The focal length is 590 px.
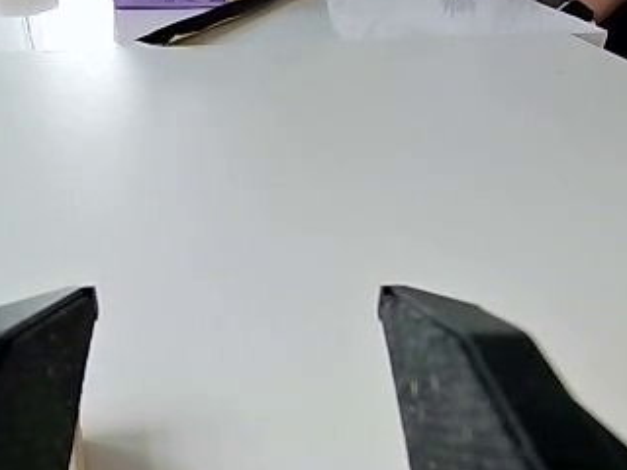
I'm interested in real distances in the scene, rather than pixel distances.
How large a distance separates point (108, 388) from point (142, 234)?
9.3cm

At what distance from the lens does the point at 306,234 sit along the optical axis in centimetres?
26.9

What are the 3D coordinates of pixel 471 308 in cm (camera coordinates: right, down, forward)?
(2.2, 1.1, 8.6)

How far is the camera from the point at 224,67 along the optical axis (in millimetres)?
458

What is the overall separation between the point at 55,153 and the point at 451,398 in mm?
306

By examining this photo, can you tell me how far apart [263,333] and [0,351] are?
148mm

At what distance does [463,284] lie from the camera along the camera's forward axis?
243mm

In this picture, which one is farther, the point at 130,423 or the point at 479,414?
the point at 130,423

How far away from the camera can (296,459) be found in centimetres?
16.8

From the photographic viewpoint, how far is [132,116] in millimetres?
374

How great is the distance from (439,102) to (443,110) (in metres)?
0.016

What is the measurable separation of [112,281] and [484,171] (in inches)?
7.98

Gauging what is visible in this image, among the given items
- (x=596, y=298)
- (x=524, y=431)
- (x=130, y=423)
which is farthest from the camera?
(x=596, y=298)

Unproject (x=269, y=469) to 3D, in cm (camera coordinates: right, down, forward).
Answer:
(-1.3, 6.7, 16.5)

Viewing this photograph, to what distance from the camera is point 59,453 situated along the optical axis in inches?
3.22

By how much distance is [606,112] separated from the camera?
0.402 meters

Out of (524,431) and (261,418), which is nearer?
(524,431)

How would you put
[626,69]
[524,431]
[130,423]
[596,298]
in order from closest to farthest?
[524,431]
[130,423]
[596,298]
[626,69]

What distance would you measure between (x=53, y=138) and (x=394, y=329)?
0.305 metres

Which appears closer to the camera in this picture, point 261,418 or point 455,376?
point 455,376

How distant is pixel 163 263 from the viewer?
24.5 centimetres

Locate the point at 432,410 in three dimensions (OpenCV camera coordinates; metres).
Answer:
(0.016, 0.024, 0.081)

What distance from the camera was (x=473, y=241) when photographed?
10.64 inches
